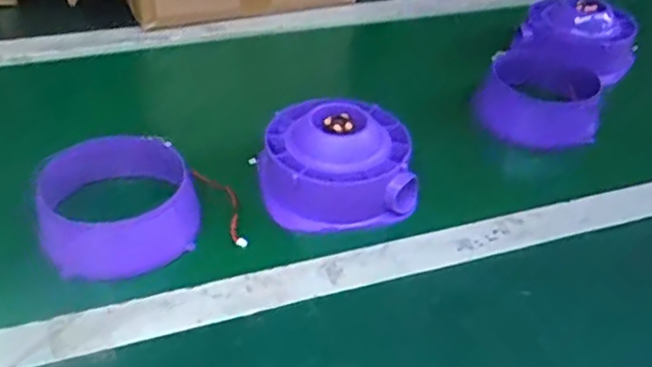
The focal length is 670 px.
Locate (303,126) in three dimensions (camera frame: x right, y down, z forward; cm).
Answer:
(-1.9, -5.0, 58.5)

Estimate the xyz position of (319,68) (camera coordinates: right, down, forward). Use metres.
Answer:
(-0.008, -0.153, 0.889)

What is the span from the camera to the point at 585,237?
22.42 inches

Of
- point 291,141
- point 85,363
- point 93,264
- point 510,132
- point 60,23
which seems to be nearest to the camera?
point 85,363

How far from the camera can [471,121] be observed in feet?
2.412

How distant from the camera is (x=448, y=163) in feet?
2.643

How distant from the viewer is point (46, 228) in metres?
0.518

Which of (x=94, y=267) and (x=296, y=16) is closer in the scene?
(x=94, y=267)

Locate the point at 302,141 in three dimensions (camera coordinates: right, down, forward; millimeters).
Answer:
(-21, -37, 577)

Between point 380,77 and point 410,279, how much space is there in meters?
0.379

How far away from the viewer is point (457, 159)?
78.6 centimetres

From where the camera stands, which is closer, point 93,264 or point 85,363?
point 85,363

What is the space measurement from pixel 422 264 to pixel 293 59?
0.460 m

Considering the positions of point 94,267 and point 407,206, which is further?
point 407,206

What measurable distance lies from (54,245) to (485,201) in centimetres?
48.1

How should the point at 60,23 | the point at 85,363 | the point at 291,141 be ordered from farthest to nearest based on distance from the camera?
the point at 60,23 → the point at 291,141 → the point at 85,363

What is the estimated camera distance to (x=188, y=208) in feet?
1.792

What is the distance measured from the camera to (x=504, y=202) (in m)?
0.766

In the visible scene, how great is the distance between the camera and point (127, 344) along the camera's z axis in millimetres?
458

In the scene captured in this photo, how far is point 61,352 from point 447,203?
1.685 feet

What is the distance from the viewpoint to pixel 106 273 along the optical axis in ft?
1.728

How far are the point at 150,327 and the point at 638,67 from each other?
2.653 feet

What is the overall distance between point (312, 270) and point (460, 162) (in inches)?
13.13
